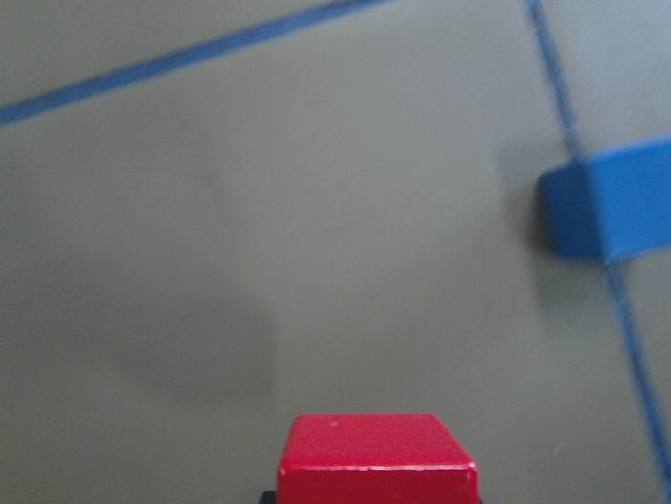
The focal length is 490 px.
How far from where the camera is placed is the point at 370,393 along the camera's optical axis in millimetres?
273

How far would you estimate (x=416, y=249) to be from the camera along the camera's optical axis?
0.902 feet

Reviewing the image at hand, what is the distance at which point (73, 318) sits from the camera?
263mm

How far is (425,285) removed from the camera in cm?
27.5

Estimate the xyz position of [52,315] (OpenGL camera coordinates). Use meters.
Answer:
(-0.153, -0.033, -0.263)

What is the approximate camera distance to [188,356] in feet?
0.88

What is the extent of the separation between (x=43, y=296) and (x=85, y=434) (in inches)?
3.06

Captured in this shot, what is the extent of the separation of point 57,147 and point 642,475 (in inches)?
14.89

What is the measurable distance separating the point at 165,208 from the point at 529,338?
0.22m

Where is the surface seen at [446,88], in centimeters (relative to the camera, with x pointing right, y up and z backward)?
(6.2, 9.4, -27.5)

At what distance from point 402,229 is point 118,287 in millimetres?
158

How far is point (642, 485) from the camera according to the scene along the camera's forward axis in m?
0.28

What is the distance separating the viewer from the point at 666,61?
28.2 cm

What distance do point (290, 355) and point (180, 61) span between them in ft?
0.56

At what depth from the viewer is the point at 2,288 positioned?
0.857ft

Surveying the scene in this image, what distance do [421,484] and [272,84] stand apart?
21.7cm

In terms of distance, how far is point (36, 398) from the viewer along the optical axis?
26.2 centimetres

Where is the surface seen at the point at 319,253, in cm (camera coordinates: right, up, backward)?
(-0.9, 0.1, -27.2)
